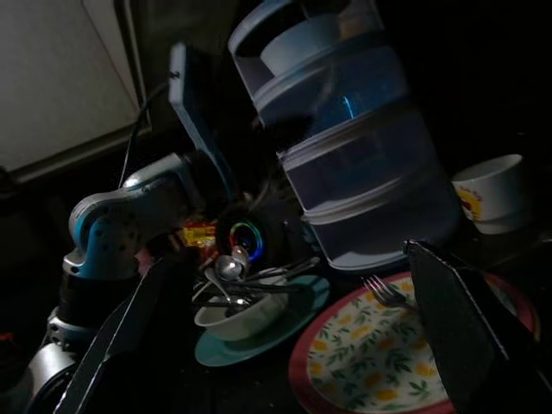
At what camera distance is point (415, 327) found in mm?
311

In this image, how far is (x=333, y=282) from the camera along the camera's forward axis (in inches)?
20.17

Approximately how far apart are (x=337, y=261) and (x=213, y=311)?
211 millimetres

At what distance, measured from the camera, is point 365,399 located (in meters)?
0.254

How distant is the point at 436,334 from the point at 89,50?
1207mm

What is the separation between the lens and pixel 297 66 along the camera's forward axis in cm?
48.2

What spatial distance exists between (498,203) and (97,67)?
1.144 meters

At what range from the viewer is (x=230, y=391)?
36.6 centimetres

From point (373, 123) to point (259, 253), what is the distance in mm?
315

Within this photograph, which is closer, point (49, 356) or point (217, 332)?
point (49, 356)

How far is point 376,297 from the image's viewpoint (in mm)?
390

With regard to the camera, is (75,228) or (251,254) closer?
(75,228)

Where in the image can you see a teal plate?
(260, 336)

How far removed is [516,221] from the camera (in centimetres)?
41.2

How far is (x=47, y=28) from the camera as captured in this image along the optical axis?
0.940m

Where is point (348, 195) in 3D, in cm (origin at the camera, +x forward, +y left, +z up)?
(50.5, -11.2, 0.2)

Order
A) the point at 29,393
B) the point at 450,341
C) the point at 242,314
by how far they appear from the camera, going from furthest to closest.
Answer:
the point at 242,314, the point at 29,393, the point at 450,341

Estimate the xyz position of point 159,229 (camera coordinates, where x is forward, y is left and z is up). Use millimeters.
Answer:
(296, 98, -29)
